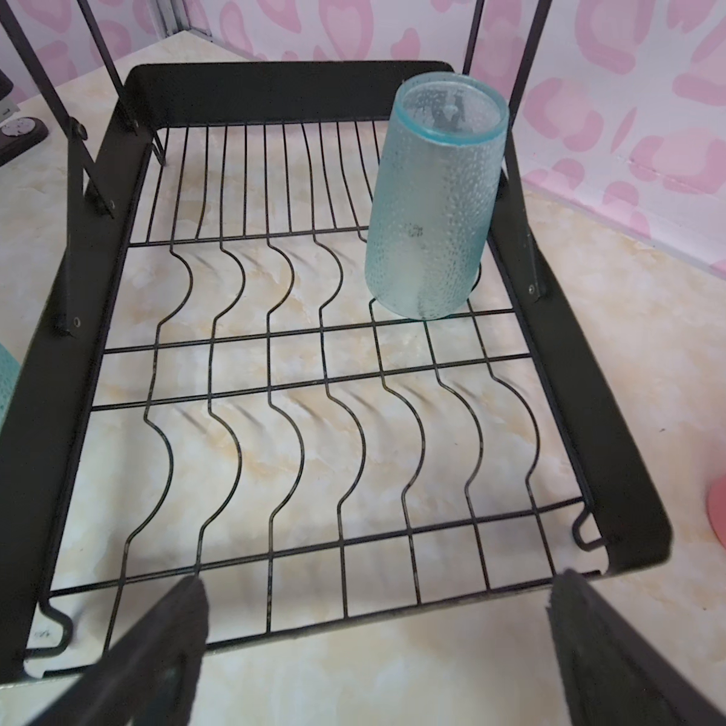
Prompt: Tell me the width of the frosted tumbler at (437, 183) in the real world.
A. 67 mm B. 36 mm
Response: A

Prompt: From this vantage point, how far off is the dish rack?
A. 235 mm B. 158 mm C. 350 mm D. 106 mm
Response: A

